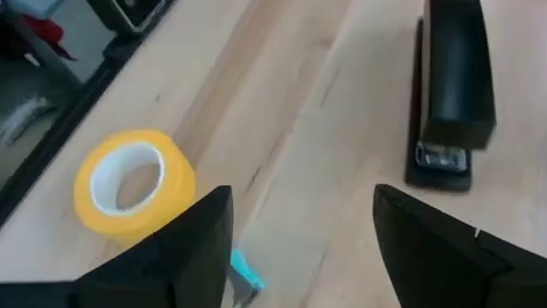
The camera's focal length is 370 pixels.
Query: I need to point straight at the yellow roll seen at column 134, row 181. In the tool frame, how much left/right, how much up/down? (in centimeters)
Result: 9.7 cm left and 4.6 cm down
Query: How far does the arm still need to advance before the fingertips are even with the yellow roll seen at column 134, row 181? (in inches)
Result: 4.2 in
